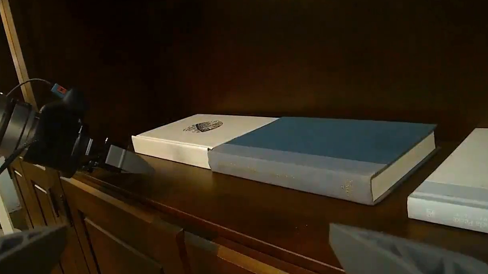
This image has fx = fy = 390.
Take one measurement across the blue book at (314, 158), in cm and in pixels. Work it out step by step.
Physical size ~ 25.6 cm
Endpoints: (207, 152), (418, 165)
Size in the image = sqrt((418 - 207)**2 + (165 - 152)**2) = 211 px
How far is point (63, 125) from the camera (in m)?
0.50
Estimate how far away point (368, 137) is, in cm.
44.5
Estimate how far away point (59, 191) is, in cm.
77.5
